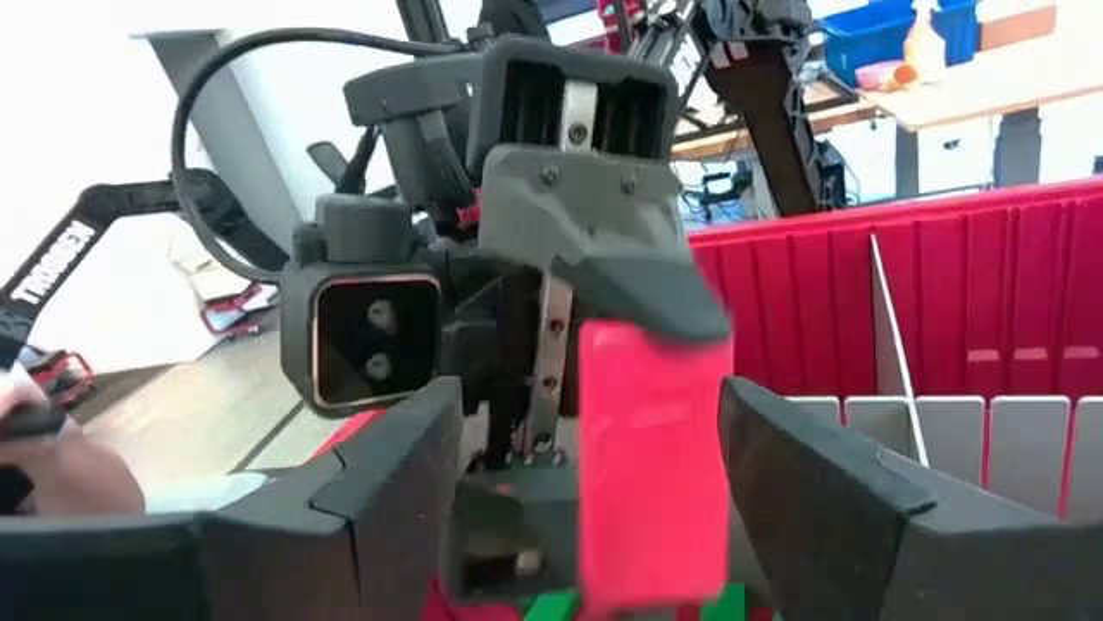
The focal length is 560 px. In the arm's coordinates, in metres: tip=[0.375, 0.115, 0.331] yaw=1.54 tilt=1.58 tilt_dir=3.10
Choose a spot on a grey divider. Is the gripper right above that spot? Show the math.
Grey divider: at (1028, 416)
Going straight down, the gripper lands at: (637, 534)
Gap right in the image ≈ 0.221 m
Gap up in the image ≈ 0.173 m
Image right, in the arm's axes = (cos(yaw), sin(yaw)) = (cos(1.54), sin(1.54)) = (0.031, 1.000)
Image up, in the arm's axes = (-sin(yaw), cos(yaw)) = (-1.000, 0.031)
Move = gap right × image right + gap up × image up = 0.221 × (0.031, 1.000) + 0.173 × (-1.000, 0.031) = (-0.166, 0.226) m
Target = tip + move = (0.375, 0.115) + (-0.166, 0.226) = (0.209, 0.341) m
Length of the move = √((-0.166)² + 0.226²) = 0.280 m
Lined up (within 0.02 m)? 0.280 ≥ 0.02, so no
